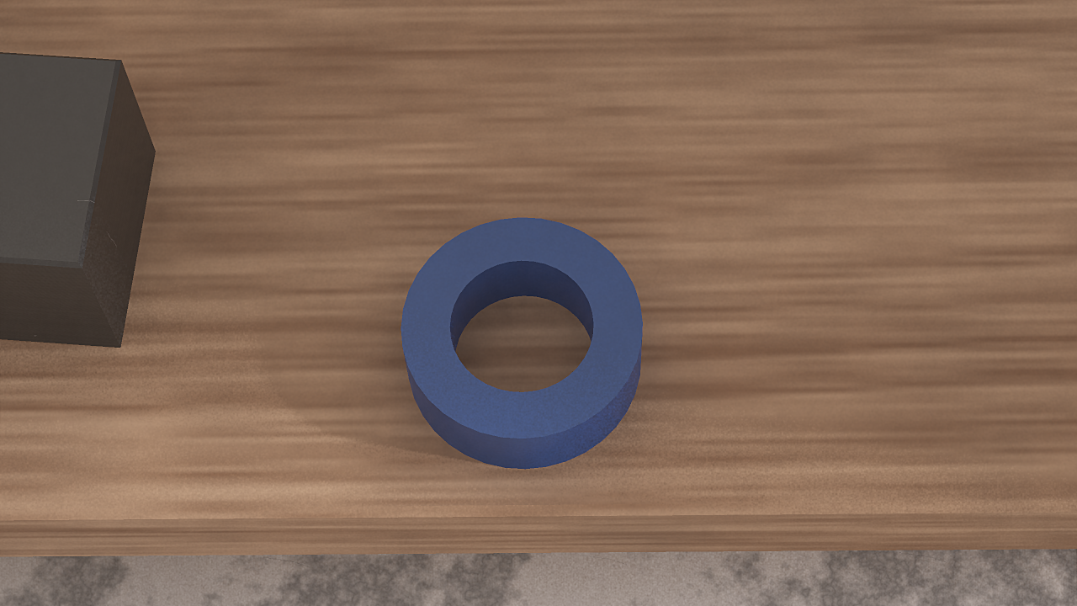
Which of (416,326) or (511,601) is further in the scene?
(511,601)

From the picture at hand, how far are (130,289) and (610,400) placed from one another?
119 millimetres

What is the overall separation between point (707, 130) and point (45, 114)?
156 mm

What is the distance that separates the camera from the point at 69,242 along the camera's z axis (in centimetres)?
48.5

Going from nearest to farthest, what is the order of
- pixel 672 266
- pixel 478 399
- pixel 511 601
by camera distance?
pixel 478 399 < pixel 672 266 < pixel 511 601

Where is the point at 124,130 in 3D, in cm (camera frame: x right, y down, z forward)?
(-9.4, -3.9, 51.2)

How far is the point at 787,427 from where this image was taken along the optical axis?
0.511 meters

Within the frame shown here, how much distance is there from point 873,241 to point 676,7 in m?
0.079

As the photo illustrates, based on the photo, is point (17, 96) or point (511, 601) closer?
point (17, 96)

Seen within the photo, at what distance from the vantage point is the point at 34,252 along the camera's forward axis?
48.4 centimetres

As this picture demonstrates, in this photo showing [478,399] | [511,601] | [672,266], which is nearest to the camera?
[478,399]

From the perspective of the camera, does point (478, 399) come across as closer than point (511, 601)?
Yes

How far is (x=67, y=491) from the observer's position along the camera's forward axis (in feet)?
1.670

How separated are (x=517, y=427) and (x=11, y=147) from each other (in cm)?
12.7

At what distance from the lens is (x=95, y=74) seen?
0.502 meters

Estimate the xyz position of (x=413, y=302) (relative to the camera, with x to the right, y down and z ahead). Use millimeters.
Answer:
(-28, 0, 505)

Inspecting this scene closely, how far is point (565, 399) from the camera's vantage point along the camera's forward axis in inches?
19.47

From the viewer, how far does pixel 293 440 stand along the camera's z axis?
513 millimetres

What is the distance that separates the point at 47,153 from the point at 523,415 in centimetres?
11.9

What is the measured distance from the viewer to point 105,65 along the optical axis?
0.503 metres

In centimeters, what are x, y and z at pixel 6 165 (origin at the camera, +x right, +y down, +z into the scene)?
(-11.6, -3.0, 49.3)

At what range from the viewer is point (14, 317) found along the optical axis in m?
0.511
